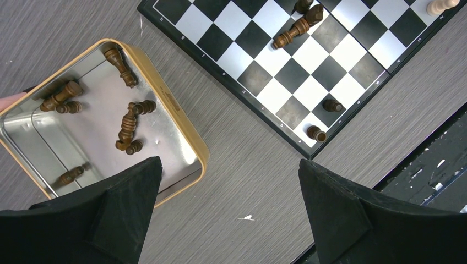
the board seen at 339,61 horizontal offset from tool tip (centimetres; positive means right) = 13.0
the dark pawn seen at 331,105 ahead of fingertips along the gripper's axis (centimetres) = 12.1
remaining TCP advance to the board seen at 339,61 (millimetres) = 164
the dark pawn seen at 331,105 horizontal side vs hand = right
